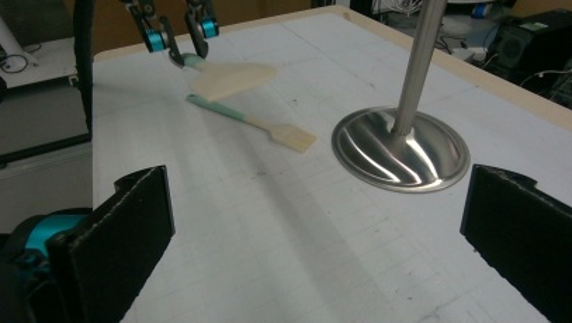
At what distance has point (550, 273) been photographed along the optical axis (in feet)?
0.220

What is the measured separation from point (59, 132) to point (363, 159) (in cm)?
161.6

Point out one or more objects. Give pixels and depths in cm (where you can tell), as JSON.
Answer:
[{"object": "held spatula", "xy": [228, 79]}, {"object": "brush", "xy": [291, 138], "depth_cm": 35.3}]

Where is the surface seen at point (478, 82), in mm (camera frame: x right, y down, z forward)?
(287, -118, 455)

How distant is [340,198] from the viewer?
29.1 centimetres

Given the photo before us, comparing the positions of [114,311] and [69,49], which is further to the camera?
[69,49]

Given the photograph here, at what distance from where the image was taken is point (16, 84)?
1.676 metres

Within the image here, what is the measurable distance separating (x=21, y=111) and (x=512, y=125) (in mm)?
2088

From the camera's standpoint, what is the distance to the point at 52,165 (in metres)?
1.273

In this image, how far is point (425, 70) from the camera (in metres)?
0.281

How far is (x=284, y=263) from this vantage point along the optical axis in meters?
0.244

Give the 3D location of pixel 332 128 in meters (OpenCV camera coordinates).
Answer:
(0.056, -0.040, 0.372)

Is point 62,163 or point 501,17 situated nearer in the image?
point 62,163

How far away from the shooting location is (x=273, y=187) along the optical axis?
305 mm

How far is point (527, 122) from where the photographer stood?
1.197ft

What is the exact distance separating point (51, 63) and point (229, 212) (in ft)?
7.228

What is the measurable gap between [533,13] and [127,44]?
2.658 meters

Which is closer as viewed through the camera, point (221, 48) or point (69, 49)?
point (221, 48)
